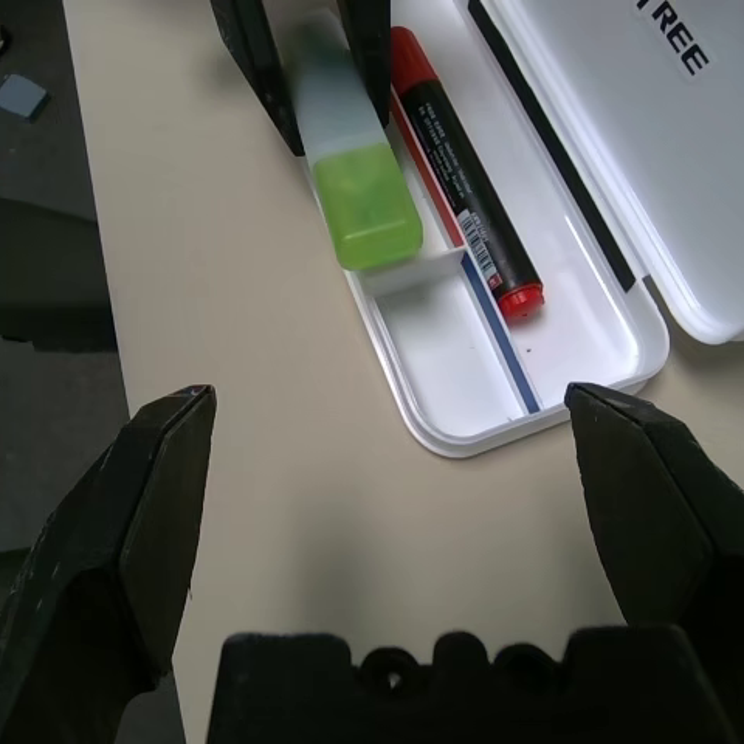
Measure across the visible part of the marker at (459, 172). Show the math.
Real span: about 1.6 cm
Endpoints: (438, 183), (480, 162)
Span in the image = sqrt((480 - 438)^2 + (183 - 162)^2) = 47 px
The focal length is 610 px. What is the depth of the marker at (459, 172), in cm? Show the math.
Distance = focal length * real span / span in the image = 610 * 1.6 / 47 = 20.8 cm
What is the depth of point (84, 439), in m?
0.96
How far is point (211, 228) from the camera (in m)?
0.22
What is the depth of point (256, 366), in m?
0.20
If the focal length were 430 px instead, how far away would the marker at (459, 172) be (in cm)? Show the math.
Distance = focal length * real span / span in the image = 430 * 1.6 / 47 = 14.6 cm
